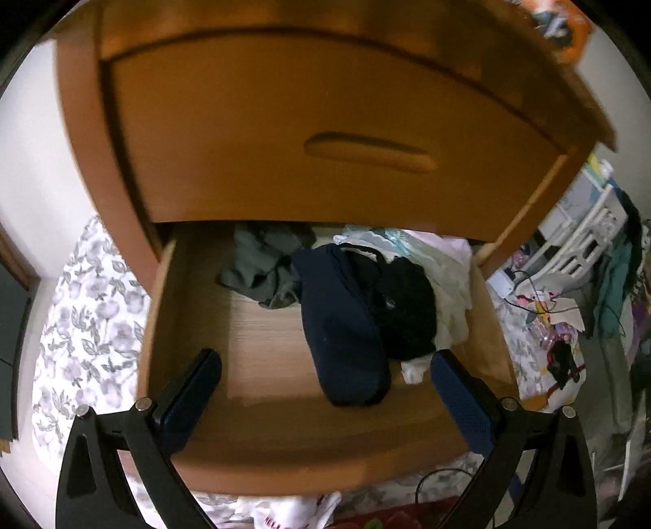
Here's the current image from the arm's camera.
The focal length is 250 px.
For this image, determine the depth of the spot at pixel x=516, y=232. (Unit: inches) 9.1 inches from the camera.
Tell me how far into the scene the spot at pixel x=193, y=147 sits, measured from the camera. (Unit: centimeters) Roughly 13.4 centimeters from the viewpoint.
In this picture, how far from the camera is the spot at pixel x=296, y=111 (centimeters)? Approximately 12.7 centimeters.
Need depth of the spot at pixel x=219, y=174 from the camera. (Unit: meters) Around 0.157 meters.
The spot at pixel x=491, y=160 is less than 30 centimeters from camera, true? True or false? True
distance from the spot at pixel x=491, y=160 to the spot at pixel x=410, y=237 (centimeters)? I get 11.0 centimeters.
